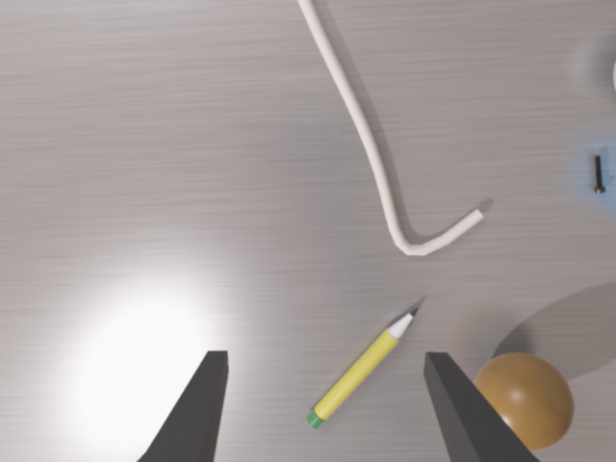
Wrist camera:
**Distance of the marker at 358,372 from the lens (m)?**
The camera is 0.325 meters from the marker at 358,372.

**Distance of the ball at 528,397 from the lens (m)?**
The camera is 0.283 meters from the ball at 528,397.

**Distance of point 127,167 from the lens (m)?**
The camera is 0.288 meters from point 127,167.

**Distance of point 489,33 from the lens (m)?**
The camera is 0.259 meters from point 489,33.

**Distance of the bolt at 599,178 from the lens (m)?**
The camera is 0.282 meters from the bolt at 599,178.

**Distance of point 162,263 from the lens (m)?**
The camera is 0.311 meters from point 162,263.

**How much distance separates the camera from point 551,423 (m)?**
0.281 meters or so.

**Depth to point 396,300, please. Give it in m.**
Point 396,300 sits about 0.317 meters away.

